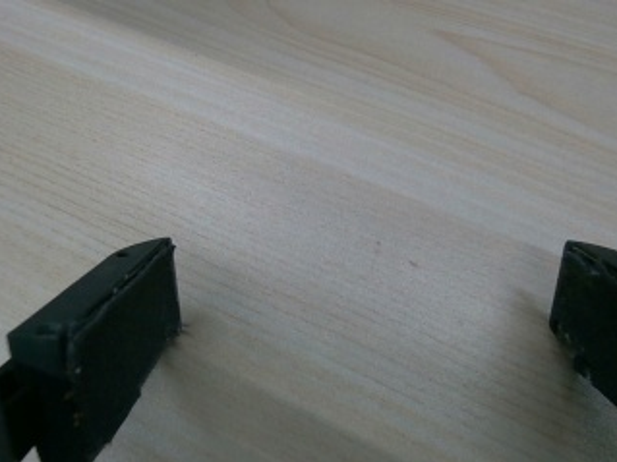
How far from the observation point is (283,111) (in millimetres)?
132

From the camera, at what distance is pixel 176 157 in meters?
0.125

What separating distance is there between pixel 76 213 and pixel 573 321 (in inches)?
4.84

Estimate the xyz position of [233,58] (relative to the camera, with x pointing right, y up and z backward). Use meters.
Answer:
(-0.025, 0.059, -0.144)

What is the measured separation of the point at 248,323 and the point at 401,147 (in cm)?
6.7

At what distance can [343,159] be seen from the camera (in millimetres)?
122

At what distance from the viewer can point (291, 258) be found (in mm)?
108

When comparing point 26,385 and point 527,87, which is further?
point 527,87

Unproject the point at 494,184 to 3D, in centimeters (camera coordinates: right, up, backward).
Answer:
(5.2, 1.3, -11.6)

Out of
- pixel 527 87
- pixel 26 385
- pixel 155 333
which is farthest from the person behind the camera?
pixel 527 87

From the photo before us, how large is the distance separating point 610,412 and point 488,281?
0.037 metres

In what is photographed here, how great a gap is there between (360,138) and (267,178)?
3.1 cm

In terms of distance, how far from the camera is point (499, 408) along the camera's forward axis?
0.089 m

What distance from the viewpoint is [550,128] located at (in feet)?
0.410

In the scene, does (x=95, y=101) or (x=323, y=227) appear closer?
(x=323, y=227)

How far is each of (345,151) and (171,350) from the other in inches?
2.80

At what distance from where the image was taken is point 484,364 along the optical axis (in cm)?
9.4

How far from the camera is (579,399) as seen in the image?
0.293 ft

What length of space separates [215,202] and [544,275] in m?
0.088

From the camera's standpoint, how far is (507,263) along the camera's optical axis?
0.344 feet

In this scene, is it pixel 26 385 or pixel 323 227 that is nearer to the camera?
pixel 26 385

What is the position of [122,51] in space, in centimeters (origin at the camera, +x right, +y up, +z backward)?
(-6.4, 6.2, -14.8)

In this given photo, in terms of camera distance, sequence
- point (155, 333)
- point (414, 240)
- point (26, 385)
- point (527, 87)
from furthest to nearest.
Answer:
point (527, 87) > point (414, 240) > point (155, 333) > point (26, 385)
